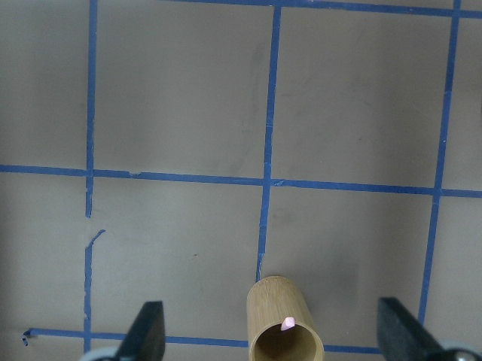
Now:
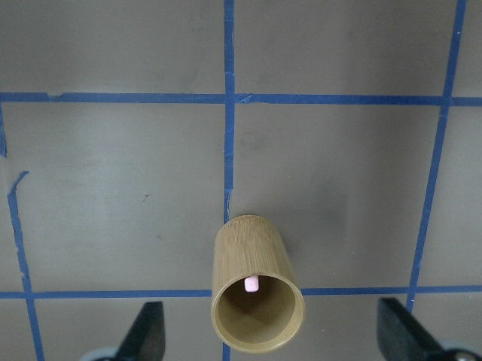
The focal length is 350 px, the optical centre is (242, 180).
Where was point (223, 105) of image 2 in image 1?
[261, 187]
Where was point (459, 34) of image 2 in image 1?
[444, 142]
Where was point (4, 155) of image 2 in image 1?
[89, 216]
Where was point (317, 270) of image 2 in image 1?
[333, 328]
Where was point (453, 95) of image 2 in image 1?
[442, 187]
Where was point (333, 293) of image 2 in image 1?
[346, 351]
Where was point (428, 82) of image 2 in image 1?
[422, 177]
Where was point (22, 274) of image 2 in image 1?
[85, 316]
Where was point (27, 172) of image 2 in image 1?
[104, 231]
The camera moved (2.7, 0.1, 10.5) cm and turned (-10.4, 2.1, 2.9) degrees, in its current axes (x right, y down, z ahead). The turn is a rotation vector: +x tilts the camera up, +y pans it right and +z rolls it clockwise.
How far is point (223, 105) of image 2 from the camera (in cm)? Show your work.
In image 1: (261, 187)
Lens distortion: small
Without the rotation = (261, 187) rotated by (10.4, -2.1, -2.9) degrees = (247, 122)
Disparity in x = 247 - 223 = 24 px
Pixels from centre = 247 - 242 = 5 px
Depth = (focal length * move right - pixels from centre * move ahead) / disparity = (350 * 2.7 - 5 * 10.5) / 24 = (945 - 52.5) / 24 = 892.5 / 24 = 37.2 cm
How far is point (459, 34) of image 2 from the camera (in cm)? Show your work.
In image 1: (444, 142)
Lens distortion: small
Without the rotation = (444, 142) rotated by (10.4, -2.1, -2.9) degrees = (431, 67)
Disparity in y = 67 - 34 = 33 px
Pixels from centre = 67 - 180 = -113 px
Depth = (focal length * move down - pixels from centre * move ahead) / disparity = (350 * 0.1 - (-113) * 10.5) / 33 = (35 - (-1186.5)) / 33 = 1221.5 / 33 = 37.0 cm
